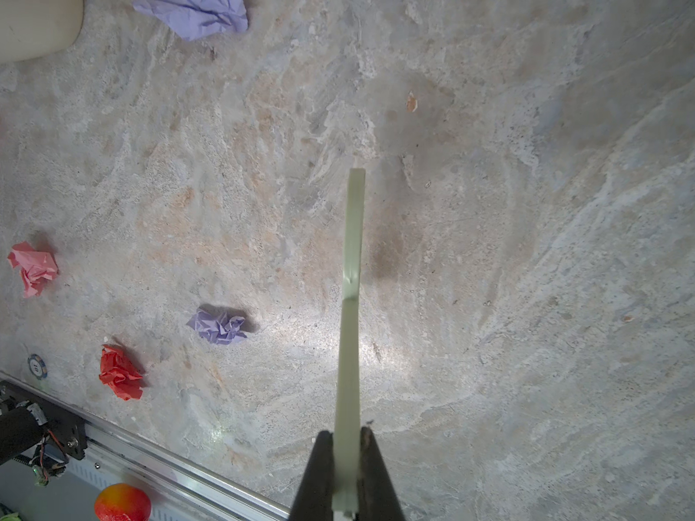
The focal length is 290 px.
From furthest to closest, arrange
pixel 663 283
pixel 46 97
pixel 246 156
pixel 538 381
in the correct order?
pixel 46 97 > pixel 246 156 > pixel 538 381 > pixel 663 283

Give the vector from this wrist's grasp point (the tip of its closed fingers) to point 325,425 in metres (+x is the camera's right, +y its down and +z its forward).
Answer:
(-0.018, 0.101, 0.198)

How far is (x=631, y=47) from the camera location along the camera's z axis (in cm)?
18.3

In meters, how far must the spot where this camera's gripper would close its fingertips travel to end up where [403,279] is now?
0.165

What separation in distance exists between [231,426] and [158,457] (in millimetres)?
152

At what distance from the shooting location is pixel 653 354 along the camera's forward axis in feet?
0.656

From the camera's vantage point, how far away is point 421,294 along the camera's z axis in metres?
0.239

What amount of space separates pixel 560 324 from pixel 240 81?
1.015 ft

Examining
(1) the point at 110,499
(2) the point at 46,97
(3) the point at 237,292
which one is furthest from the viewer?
(1) the point at 110,499

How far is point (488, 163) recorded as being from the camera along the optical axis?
21.1cm

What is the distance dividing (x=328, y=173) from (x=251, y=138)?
0.077 m

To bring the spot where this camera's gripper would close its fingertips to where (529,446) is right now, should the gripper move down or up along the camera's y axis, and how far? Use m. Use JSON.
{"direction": "down", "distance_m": 0.085}

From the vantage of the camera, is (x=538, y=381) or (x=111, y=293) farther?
(x=111, y=293)

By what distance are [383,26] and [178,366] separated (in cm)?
37.5

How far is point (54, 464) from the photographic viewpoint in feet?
1.450

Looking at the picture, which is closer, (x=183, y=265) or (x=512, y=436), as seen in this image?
(x=512, y=436)

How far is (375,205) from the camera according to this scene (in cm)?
23.9

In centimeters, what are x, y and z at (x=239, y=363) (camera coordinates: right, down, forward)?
(-11.9, 10.6, 30.9)

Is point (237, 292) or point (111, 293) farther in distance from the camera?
point (111, 293)

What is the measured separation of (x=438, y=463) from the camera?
258 mm

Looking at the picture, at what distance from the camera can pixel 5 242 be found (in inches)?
15.71

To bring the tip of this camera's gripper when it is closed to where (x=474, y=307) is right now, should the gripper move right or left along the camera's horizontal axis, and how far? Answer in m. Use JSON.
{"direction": "right", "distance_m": 0.103}

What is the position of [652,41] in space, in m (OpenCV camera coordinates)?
(0.169, -0.114, 0.180)

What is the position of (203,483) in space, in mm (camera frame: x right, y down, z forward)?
(-190, 274, 359)

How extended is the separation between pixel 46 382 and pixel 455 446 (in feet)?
1.976

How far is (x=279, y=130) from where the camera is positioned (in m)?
0.253

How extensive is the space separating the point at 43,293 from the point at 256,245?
0.363m
